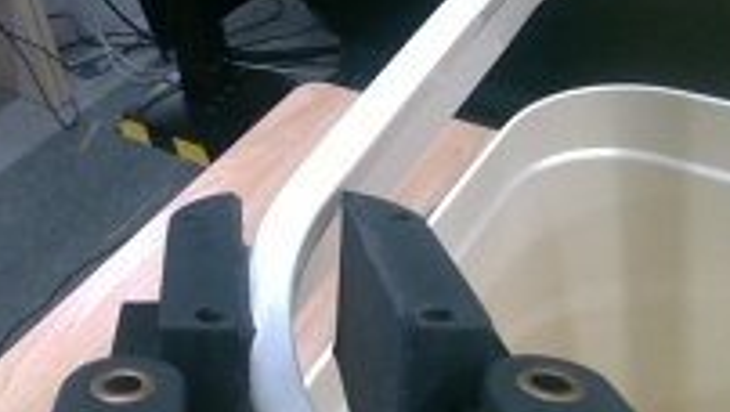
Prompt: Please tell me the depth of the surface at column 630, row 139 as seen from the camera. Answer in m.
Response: The camera is 0.249 m from the surface at column 630, row 139.

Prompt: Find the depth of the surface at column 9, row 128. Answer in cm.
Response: I'd say 170.3 cm.

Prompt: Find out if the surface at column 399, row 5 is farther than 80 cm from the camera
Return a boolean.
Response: true

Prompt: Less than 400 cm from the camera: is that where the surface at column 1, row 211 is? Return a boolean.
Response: true

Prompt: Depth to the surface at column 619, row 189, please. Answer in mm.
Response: Maybe 255 mm.

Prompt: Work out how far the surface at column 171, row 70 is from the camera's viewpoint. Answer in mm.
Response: Roughly 1831 mm from the viewpoint.

